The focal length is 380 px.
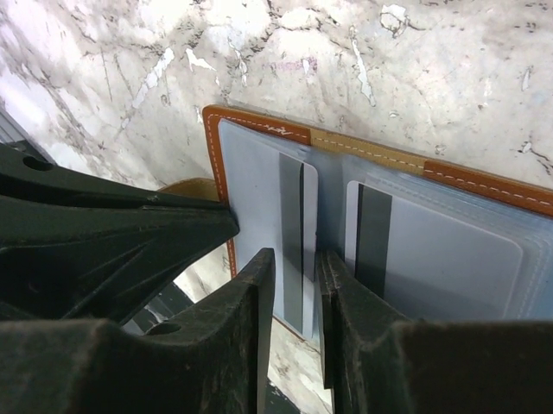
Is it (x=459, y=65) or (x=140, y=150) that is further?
(x=140, y=150)

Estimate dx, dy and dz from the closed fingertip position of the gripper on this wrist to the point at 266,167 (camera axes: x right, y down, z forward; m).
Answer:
(-0.012, -0.035, 0.000)

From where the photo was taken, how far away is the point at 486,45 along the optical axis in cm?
8.5

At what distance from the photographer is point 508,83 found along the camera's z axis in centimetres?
8.4

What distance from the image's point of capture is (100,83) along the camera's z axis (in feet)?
0.826

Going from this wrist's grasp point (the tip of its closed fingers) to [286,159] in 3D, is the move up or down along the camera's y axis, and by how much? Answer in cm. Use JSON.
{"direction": "up", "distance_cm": 3.7}

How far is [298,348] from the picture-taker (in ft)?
0.649

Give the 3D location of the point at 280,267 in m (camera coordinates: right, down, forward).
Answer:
(0.002, 0.027, 0.168)

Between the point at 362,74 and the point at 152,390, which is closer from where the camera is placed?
the point at 152,390

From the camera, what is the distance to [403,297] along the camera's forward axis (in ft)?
0.400

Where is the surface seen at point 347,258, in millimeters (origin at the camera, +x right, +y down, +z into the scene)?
(26, 19, 134)

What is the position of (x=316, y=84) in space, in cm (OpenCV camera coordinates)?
(1.4, -4.1, 12.6)

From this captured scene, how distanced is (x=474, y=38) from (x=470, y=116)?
0.062ft

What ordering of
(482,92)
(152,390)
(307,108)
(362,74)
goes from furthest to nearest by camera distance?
(307,108), (362,74), (482,92), (152,390)

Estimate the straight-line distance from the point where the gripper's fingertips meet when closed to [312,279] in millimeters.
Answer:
14

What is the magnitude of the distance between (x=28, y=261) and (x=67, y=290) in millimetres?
21

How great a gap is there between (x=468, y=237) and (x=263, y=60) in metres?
0.094

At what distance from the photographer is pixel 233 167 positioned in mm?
165

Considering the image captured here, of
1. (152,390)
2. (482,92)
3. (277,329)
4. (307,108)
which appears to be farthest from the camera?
(277,329)

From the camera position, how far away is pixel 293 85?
134 mm

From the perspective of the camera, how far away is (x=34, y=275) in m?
0.149

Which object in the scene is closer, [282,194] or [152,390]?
[152,390]

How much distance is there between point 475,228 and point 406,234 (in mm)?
21

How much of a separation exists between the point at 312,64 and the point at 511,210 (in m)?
0.076

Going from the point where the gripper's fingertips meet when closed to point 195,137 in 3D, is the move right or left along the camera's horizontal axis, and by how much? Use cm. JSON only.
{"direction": "left", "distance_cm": 4.8}

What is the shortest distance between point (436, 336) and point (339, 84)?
102 mm

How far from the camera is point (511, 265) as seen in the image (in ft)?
0.299
